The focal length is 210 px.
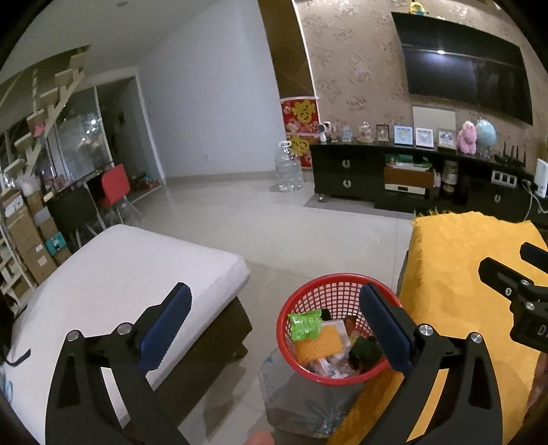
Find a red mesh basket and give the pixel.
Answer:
(329,291)

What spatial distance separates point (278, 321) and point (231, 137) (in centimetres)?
219.1

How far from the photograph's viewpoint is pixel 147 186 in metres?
3.276

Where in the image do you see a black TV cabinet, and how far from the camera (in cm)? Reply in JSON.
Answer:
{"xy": [346, 171], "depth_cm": 127.9}

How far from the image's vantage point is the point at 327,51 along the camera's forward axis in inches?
46.88

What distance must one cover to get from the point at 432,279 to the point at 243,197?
1.698 m

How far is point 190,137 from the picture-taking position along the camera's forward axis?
2.416 meters

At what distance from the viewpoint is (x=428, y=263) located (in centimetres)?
35.1

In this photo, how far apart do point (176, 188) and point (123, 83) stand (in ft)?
7.981

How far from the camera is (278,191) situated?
181.5 centimetres

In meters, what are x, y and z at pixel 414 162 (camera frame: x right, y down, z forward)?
(0.902, -0.415, 1.092)

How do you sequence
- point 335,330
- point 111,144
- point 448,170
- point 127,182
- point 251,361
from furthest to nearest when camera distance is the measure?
1. point 111,144
2. point 127,182
3. point 448,170
4. point 251,361
5. point 335,330

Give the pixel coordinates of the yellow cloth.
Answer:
(462, 260)

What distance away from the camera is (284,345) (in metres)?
0.275

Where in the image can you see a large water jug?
(289, 168)

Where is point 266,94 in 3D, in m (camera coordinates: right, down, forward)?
(-0.066, -1.218, 1.665)

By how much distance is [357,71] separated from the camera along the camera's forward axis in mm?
1185

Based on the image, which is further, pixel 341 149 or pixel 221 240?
pixel 221 240

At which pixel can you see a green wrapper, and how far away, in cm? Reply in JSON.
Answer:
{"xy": [303, 325], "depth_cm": 30.2}

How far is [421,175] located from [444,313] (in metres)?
1.139

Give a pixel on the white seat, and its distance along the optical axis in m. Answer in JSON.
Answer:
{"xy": [120, 274], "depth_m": 0.440}

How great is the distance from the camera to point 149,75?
2.129 meters

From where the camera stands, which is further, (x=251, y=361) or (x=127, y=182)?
(x=127, y=182)
